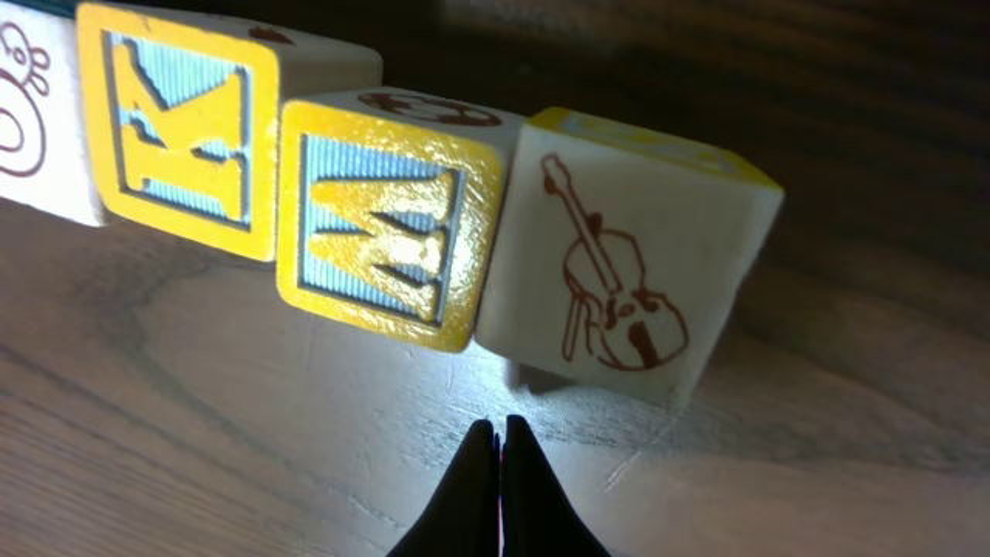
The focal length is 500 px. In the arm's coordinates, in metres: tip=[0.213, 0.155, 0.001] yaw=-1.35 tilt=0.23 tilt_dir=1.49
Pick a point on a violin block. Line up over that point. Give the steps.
Violin block: pixel (641, 209)
Spot straight below the gripper: (507, 408)
Gap right in the picture ≈ 0.021 m
Gap up in the picture ≈ 0.054 m
Picture right, in the arm's axes = (cos(yaw), sin(yaw)) = (cos(-1.35), sin(-1.35)) = (0.219, -0.976)
Picture up, in the arm's axes = (-sin(yaw), cos(yaw)) = (0.976, 0.219)
Move = gap right * picture right + gap up * picture up = 0.021 * (0.219, -0.976) + 0.054 * (0.976, 0.219) = (0.057, -0.009) m
New position = tip + move = (0.213, 0.155) + (0.057, -0.009) = (0.270, 0.146) m
Length of the move = sqrt(0.057^2 + (-0.009)^2) = 0.058 m
Lined up already (within 0.02 m)? 0.058 >= 0.02, so no
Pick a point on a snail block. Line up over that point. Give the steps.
Snail block: pixel (396, 155)
Spot straight below the gripper: (507, 408)
Gap right in the picture ≈ -0.008 m
Gap up in the picture ≈ 0.058 m
Picture right, in the arm's axes = (cos(yaw), sin(yaw)) = (cos(-1.35), sin(-1.35)) = (0.219, -0.976)
Picture up, in the arm's axes = (-sin(yaw), cos(yaw)) = (0.976, 0.219)
Move = gap right * picture right + gap up * picture up = -0.008 * (0.219, -0.976) + 0.058 * (0.976, 0.219) = (0.055, 0.021) m
New position = tip + move = (0.213, 0.155) + (0.055, 0.021) = (0.268, 0.176) m
Length of the move = sqrt(0.055^2 + 0.021^2) = 0.059 m
Lined up already (within 0.02 m)? 0.059 >= 0.02, so no
